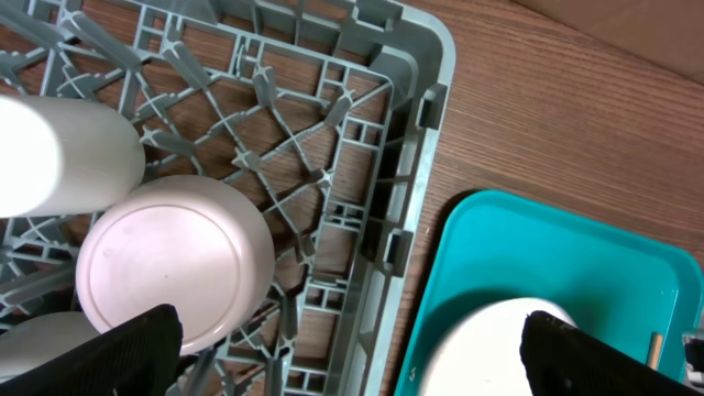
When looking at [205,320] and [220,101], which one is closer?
[205,320]

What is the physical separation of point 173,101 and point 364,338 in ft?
0.744

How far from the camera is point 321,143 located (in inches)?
11.94

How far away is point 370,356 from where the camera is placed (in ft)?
0.738

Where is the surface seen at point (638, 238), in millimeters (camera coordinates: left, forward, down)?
(-289, 357, 40)

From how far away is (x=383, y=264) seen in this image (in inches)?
9.44

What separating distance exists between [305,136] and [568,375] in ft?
0.817

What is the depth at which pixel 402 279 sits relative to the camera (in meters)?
0.222

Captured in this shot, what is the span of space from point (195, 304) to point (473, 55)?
314mm

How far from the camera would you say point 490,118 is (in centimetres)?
34.2

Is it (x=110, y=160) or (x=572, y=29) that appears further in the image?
(x=572, y=29)

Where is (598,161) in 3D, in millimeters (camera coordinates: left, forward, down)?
(-254, 366, -39)

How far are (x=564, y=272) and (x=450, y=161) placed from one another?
165mm

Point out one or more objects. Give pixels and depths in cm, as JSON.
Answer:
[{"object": "upturned pale bowl", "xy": [176, 264], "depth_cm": 20.4}, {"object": "white cup", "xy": [55, 154], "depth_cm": 16.7}]

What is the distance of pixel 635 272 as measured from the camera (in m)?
0.371

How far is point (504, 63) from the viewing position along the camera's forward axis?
344 millimetres

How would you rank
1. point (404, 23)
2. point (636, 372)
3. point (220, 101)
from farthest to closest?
point (220, 101) → point (404, 23) → point (636, 372)

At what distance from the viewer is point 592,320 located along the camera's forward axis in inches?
14.31
